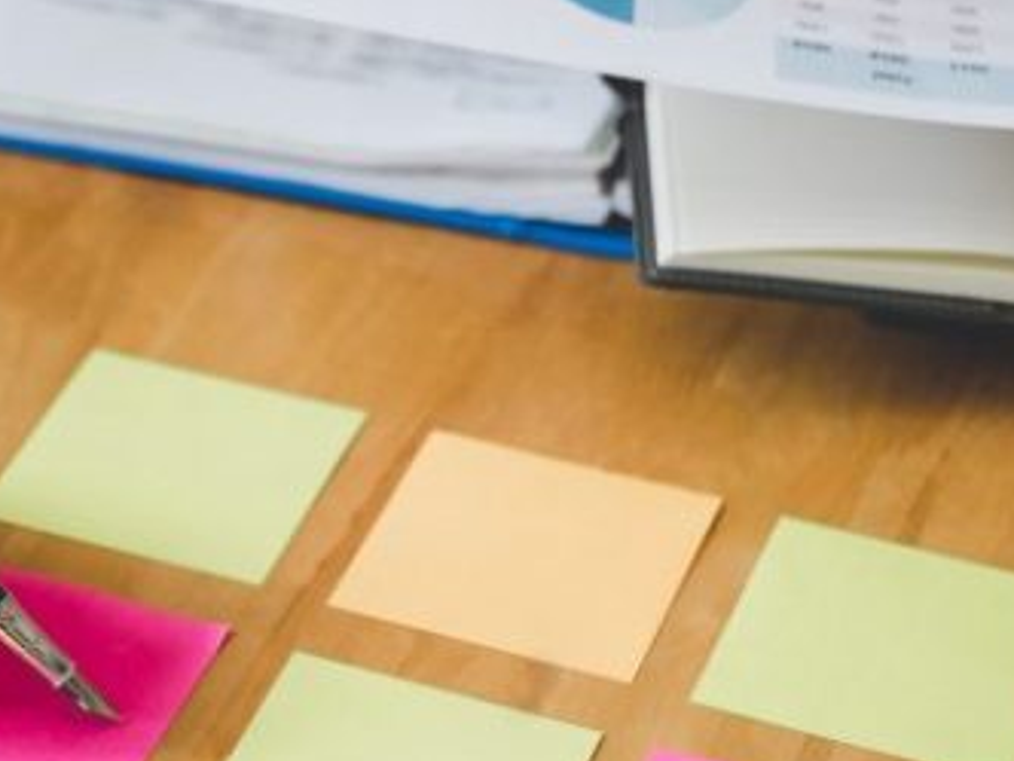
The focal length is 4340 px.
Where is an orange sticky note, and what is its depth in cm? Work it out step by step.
Position in the image: (529, 554)
Edge pixels: (364, 542), (688, 566)
Span in pixels = sqrt((688 - 364)^2 + (566 - 542)^2) = 325 px
Actual span ≈ 7.0 cm
Depth = focal length * actual span / span in pixels = 4340 * 7.0 / 325 = 93.5 cm
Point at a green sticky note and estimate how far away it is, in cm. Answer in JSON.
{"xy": [896, 649], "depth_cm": 90.6}
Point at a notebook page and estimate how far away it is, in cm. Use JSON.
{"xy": [902, 206], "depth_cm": 97.7}
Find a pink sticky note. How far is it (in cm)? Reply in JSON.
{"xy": [13, 710], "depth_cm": 90.2}
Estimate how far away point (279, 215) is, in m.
1.04
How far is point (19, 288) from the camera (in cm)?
102.2
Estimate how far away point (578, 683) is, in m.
0.90
